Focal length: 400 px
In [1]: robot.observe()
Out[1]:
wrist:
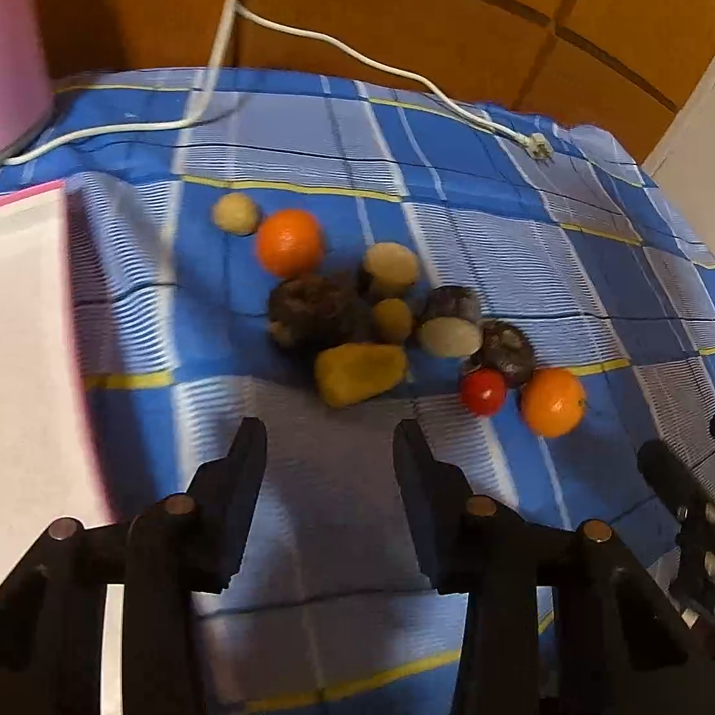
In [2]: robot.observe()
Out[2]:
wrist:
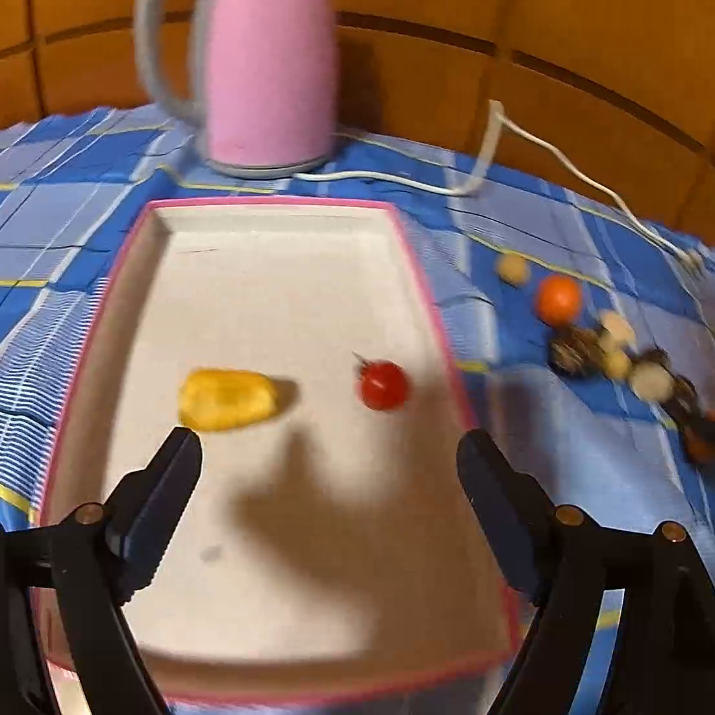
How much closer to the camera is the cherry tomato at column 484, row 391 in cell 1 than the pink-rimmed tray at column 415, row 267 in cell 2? 5.3 centimeters
